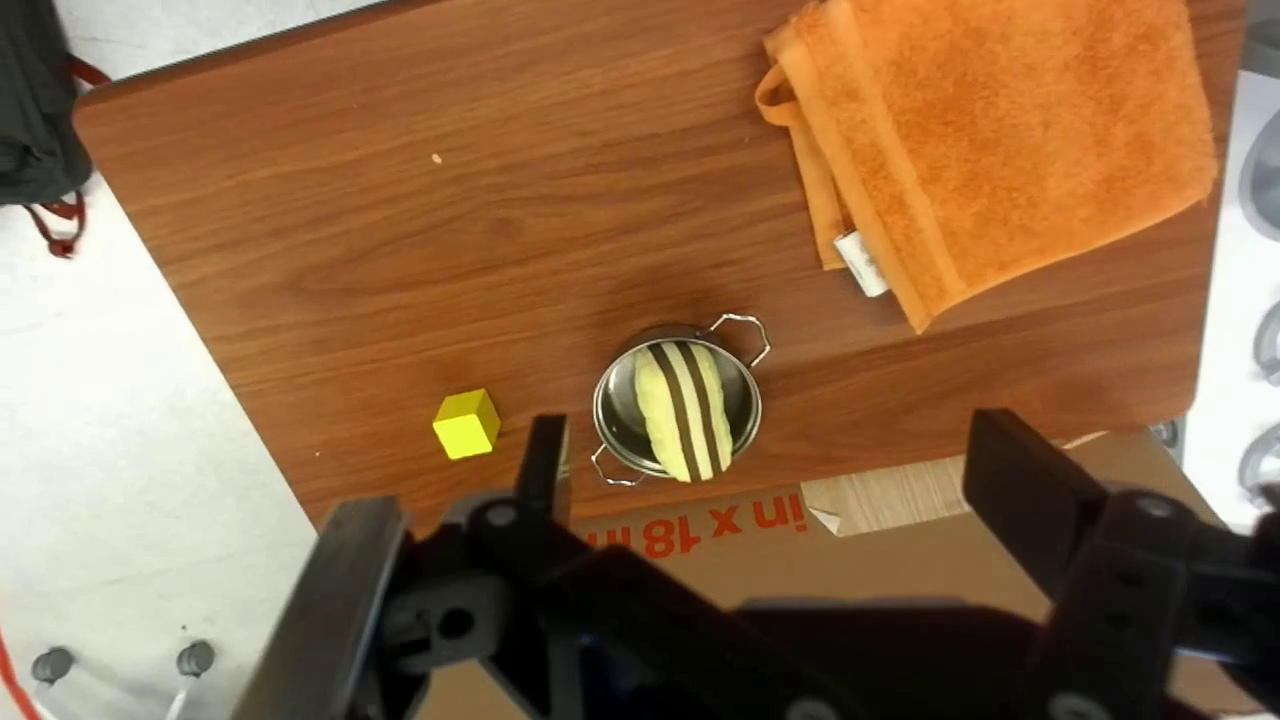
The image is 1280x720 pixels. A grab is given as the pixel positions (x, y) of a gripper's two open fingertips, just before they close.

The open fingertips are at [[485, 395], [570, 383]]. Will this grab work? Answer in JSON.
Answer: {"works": false, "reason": "finger_hits_object"}

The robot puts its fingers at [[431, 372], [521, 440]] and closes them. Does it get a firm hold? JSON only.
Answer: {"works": true}

